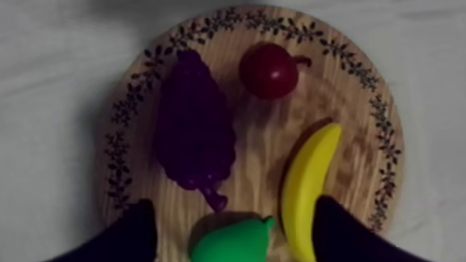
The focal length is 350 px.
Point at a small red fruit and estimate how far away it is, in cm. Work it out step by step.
Pixel: (267, 71)
Endpoints: (259, 98), (282, 47)
Size in pixels = sqrt((282 - 259)^2 + (98 - 47)^2) = 56 px
Actual size ≈ 4.7 cm
Distance from the camera = focal length * actual size / size in pixels = 350 * 4.7 / 56 = 29.4 cm
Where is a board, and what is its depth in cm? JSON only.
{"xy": [265, 149], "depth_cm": 32.1}
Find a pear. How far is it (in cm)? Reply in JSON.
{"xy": [229, 260], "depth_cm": 26.4}
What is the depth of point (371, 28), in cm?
34.6
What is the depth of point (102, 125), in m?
0.28
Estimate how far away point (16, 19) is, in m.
0.26
